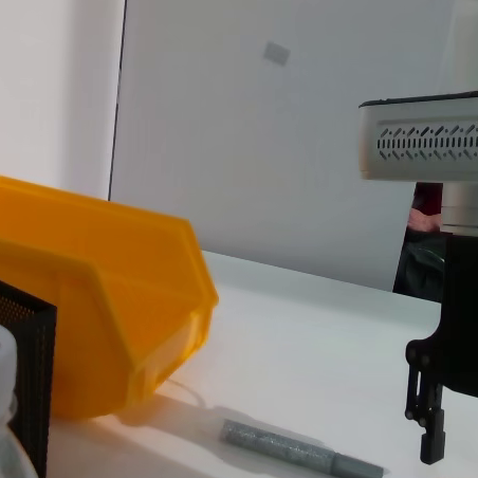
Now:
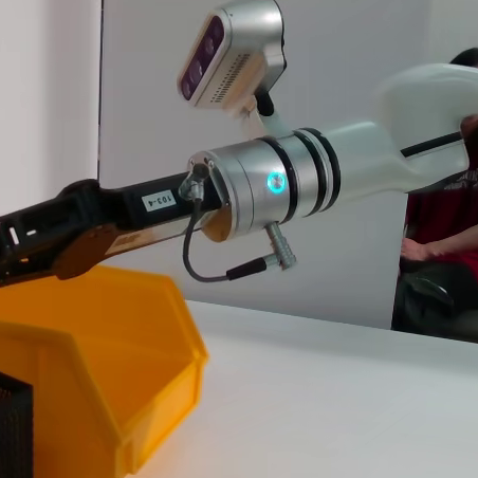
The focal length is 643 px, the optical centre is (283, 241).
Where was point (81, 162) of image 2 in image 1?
[101, 104]
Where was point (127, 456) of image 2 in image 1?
[139, 382]
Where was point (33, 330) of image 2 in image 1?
[57, 257]
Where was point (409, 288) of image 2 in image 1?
[412, 257]
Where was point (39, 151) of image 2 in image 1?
[62, 89]
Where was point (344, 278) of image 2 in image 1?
[351, 239]
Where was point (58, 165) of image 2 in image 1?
[79, 105]
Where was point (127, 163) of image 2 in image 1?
[146, 109]
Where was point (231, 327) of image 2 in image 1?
[238, 277]
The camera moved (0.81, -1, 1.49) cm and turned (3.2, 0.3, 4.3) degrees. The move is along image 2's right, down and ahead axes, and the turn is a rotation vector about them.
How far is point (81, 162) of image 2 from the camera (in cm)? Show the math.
Match in image 1: (101, 104)
Lens distortion: small
With the camera's turn undone = (101, 104) rotated by (-3.2, -0.3, -4.3) degrees = (91, 155)
Disparity in x = 91 − 81 = 10 px
Pixels from centre = 91 − 283 = -192 px
Depth = (focal length × move right − pixels from centre × move ahead) ÷ disparity = (643 × 0.81 − (-192) × 1.49) ÷ 10 = (520.83 − (-286.08)) ÷ 10 = 806.91 ÷ 10 = 80.7 cm
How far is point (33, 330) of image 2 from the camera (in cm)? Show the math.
Match in image 1: (57, 257)
Lens distortion: small
With the camera's turn undone = (57, 257) rotated by (-3.2, -0.3, -4.3) degrees = (56, 310)
Disparity in x = 56 − 33 = 23 px
Pixels from centre = 56 − 283 = -227 px
Depth = (focal length × move right − pixels from centre × move ahead) ÷ disparity = (643 × 0.81 − (-227) × 1.49) ÷ 23 = (520.83 − (-338.23)) ÷ 23 = 859.06 ÷ 23 = 37.4 cm
